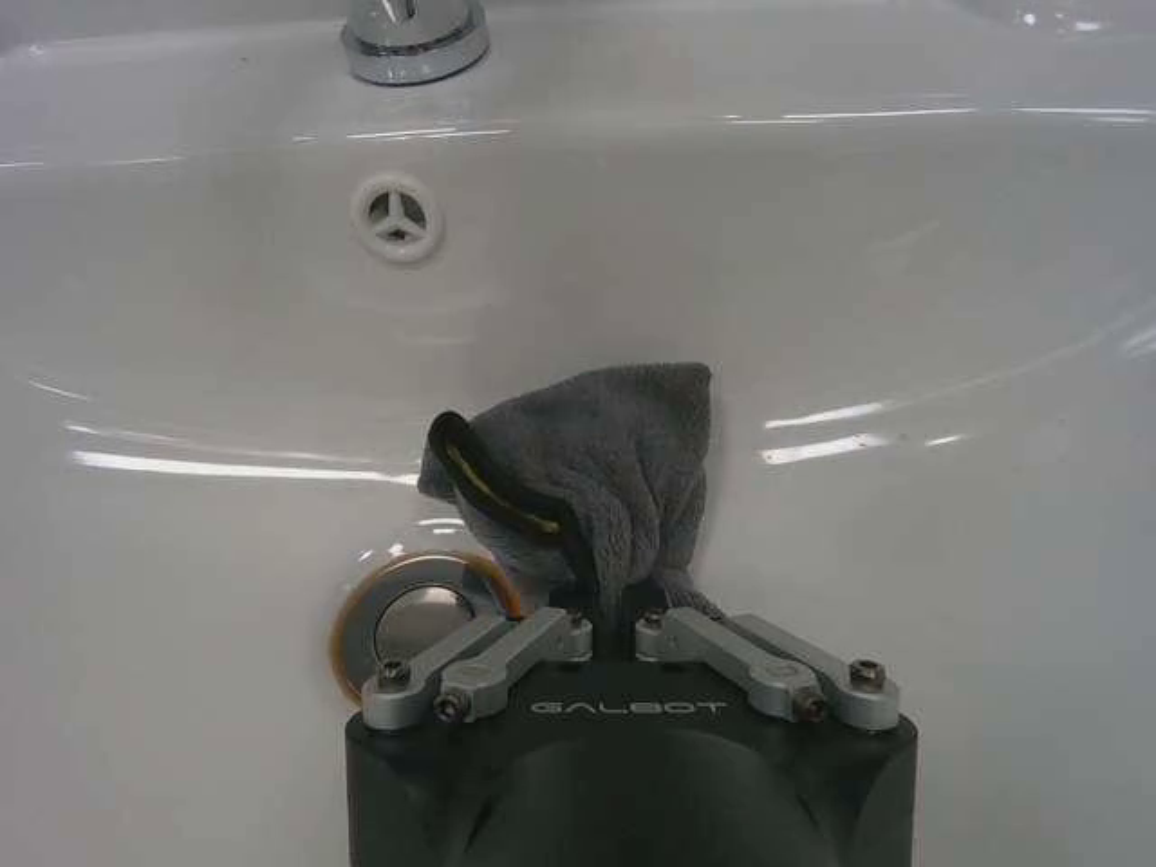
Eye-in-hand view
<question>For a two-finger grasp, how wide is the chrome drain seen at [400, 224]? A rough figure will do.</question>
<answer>27 mm.</answer>
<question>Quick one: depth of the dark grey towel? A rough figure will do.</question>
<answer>197 mm.</answer>
